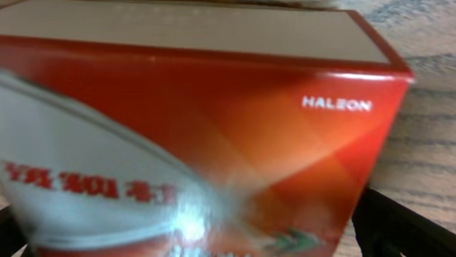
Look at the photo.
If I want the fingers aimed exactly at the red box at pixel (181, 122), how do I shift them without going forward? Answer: 0.004 m left and 0.046 m up
